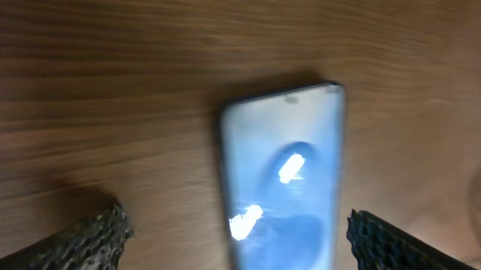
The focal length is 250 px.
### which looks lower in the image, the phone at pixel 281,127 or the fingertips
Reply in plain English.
In the image, the fingertips appear lower than the phone at pixel 281,127.

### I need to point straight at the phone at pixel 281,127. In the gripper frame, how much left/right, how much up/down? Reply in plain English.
In the end effector's frame, pointing the fingers straight at the phone at pixel 281,127 calls for a shift of 2.1 centimetres to the right and 2.2 centimetres up.

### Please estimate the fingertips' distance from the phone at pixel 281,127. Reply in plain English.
Distance from the claw tips to the phone at pixel 281,127 is estimated at 5.1 centimetres.

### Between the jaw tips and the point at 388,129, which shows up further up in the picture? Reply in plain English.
The point at 388,129 is further up in the picture.

